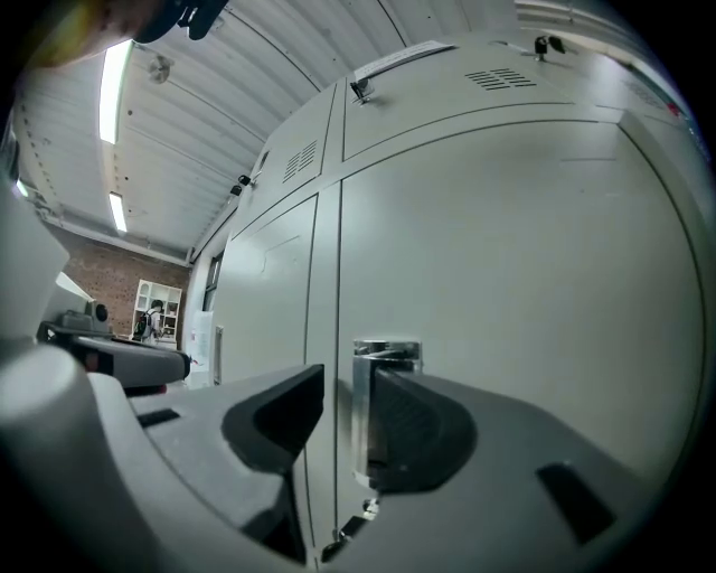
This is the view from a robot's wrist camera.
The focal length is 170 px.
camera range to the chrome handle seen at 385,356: 10cm
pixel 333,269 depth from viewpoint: 13cm
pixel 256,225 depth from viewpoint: 24cm
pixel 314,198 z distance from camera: 17cm
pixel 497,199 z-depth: 7cm
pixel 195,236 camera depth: 258cm
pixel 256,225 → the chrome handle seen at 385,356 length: 26cm
